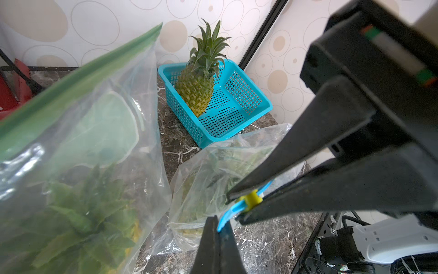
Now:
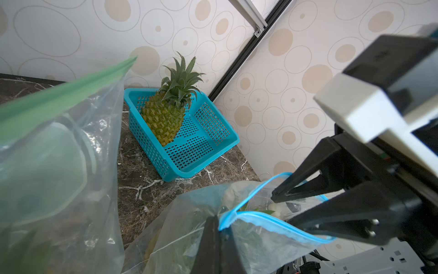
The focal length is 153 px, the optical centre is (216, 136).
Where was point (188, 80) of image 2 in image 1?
[214, 48]
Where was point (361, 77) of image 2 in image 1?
moved
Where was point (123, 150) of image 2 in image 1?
[164, 122]
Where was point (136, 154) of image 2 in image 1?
[175, 125]
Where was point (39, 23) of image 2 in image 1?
[87, 16]
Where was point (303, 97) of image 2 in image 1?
hidden
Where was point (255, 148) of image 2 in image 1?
[291, 115]
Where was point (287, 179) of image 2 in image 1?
moved
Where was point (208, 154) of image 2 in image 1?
[240, 123]
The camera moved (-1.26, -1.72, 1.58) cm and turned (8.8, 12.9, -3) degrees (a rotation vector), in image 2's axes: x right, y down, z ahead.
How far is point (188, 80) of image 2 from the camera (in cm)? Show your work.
Match in image 1: (214, 48)
Lens distortion: small, but non-square pixels can throw off triangulation
Estimated depth ≈ 36.3 cm
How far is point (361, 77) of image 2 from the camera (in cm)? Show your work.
Match in image 1: it moved, so can't triangulate
Estimated depth ≈ 8.2 cm
